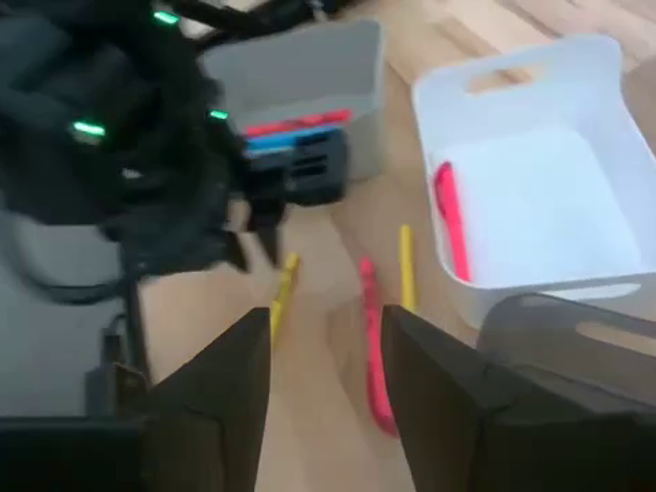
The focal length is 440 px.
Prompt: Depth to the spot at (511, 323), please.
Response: 24.6cm.

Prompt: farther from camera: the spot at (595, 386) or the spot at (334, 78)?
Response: The spot at (334, 78).

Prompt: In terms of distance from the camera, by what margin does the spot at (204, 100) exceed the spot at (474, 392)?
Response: 17.4cm.

